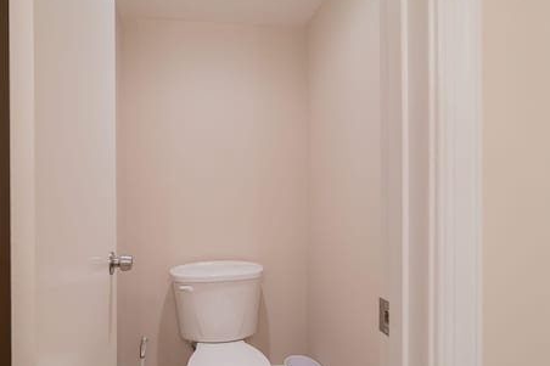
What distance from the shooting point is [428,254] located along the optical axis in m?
0.51

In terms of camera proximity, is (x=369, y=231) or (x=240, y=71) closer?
(x=369, y=231)

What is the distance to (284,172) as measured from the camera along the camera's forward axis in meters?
2.00

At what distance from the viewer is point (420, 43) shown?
0.53 m

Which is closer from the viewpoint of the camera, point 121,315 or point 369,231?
point 369,231

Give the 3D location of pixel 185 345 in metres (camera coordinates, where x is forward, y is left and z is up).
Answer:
(1.82, 0.53, -0.96)

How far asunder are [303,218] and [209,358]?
955 millimetres

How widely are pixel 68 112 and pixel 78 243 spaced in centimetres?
25

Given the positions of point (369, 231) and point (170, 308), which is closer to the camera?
point (369, 231)

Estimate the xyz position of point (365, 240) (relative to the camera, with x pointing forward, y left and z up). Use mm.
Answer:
(1378, -359, -236)

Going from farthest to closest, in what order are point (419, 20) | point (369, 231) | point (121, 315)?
point (121, 315)
point (369, 231)
point (419, 20)

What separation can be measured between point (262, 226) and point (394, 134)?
146 cm

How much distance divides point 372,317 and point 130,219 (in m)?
1.32

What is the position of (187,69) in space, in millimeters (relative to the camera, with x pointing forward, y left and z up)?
(1866, 515, 657)

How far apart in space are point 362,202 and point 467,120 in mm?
905

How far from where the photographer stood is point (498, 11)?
22.8 inches

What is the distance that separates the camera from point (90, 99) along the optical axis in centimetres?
70

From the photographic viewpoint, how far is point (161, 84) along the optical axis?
1.82 meters

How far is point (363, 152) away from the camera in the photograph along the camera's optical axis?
142 centimetres

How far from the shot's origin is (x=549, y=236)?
600mm

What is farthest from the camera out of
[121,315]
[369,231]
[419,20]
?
[121,315]

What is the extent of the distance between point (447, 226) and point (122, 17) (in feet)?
6.44

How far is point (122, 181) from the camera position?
174 cm
